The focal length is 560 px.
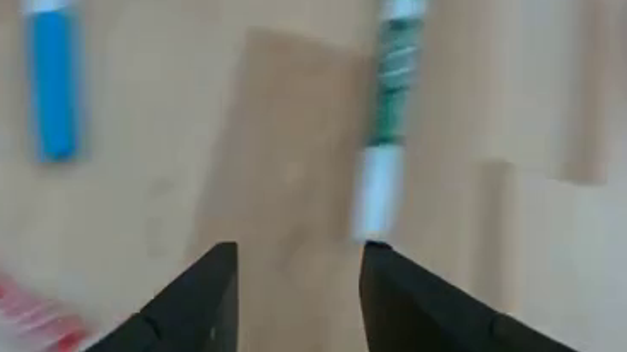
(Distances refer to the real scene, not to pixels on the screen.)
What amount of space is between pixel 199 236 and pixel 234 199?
0.016 metres

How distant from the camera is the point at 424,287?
8.6 centimetres

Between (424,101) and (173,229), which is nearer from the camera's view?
(173,229)

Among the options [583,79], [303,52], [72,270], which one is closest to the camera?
[72,270]

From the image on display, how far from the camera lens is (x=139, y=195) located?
0.162m

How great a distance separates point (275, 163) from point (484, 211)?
0.235 feet

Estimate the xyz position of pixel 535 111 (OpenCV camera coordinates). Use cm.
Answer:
(7.9, -2.3, 20.9)

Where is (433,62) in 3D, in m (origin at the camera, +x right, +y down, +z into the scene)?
(0.042, -0.041, 0.204)

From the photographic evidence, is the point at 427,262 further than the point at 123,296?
Yes

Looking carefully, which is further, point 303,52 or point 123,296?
point 303,52

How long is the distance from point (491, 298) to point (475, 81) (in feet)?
0.252

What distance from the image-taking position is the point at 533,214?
7.69 inches

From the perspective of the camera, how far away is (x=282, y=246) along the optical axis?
169 millimetres

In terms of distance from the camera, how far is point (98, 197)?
15.9cm

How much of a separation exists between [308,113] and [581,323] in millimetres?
111

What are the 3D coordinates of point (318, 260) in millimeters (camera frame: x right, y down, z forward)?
(1, 26, 171)

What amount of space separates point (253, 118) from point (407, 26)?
0.063 metres

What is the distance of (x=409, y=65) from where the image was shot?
19.3 cm

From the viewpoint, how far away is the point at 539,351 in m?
0.068

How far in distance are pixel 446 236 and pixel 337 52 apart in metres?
0.072

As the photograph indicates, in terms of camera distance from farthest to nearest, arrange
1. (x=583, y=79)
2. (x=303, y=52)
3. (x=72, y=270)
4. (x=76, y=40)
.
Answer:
1. (x=583, y=79)
2. (x=303, y=52)
3. (x=76, y=40)
4. (x=72, y=270)

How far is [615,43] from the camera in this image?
0.749 feet

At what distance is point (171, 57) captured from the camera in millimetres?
179
